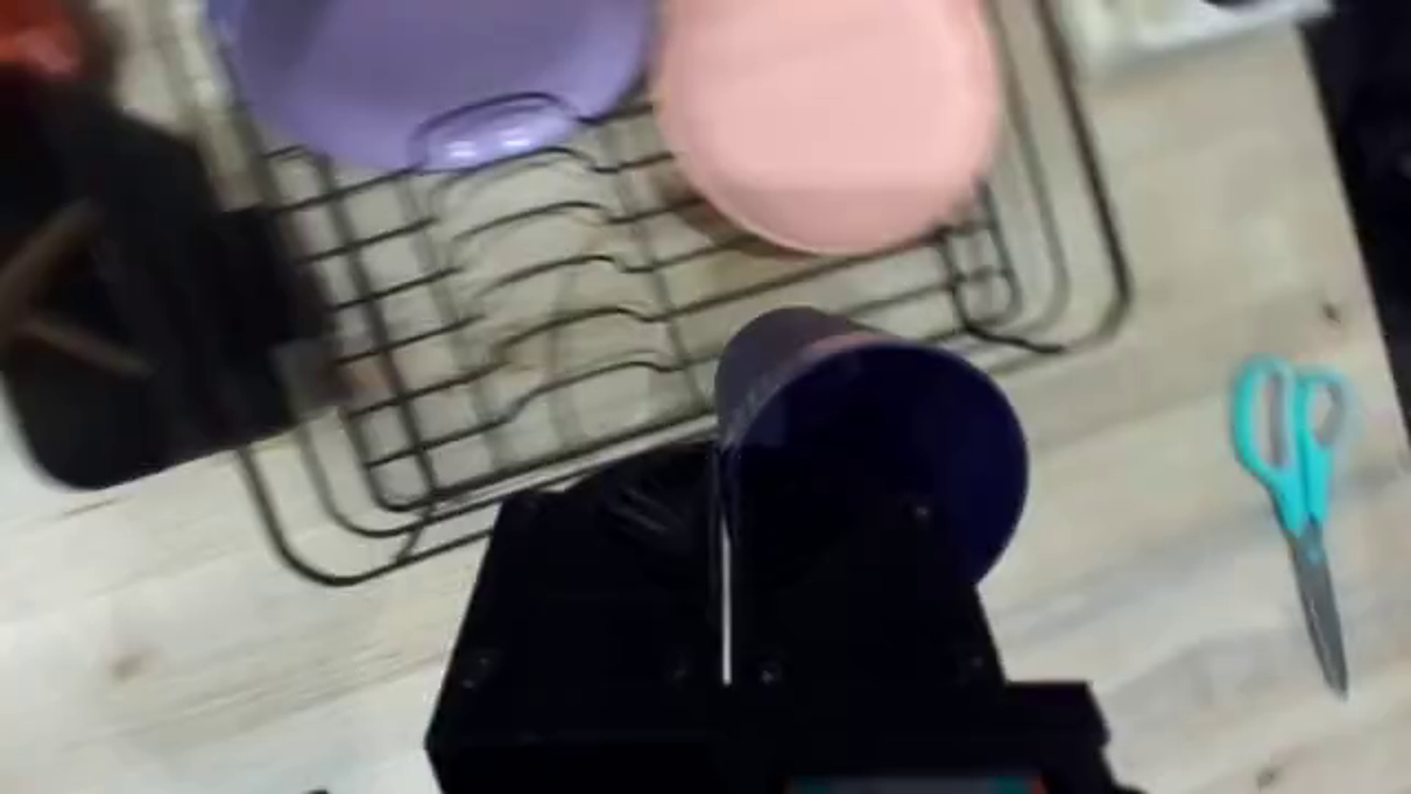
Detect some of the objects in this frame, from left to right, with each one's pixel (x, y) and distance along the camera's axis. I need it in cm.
- purple plastic bowl: [382, 84]; 37.1 cm
- black wire dish rack: [556, 316]; 43.7 cm
- pink plate: [821, 126]; 42.8 cm
- teal scissors: [1290, 426]; 49.1 cm

